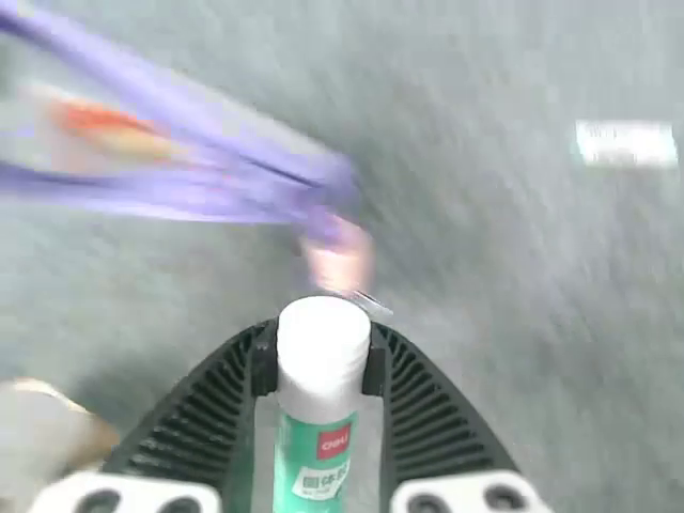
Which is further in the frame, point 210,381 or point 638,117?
point 638,117

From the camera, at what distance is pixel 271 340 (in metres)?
0.122

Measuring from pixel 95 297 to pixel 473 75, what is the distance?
0.949ft

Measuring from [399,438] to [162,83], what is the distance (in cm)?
32.4

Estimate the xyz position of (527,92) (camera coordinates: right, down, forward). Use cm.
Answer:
(11.7, -11.0, 32.4)

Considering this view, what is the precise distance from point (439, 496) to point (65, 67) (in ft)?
1.269

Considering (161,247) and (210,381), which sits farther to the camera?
(161,247)

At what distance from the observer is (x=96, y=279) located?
1.028 feet

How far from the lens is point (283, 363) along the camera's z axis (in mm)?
118

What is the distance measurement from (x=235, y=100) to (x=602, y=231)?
25.6 cm

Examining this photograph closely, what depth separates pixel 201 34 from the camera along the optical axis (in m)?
0.343

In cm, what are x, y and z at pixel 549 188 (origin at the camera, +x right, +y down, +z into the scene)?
(12.7, -4.4, 31.1)

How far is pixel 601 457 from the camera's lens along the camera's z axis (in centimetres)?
27.5

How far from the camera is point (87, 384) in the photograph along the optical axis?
0.980 feet

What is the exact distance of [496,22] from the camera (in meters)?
0.334

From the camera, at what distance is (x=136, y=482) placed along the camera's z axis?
7.3 centimetres
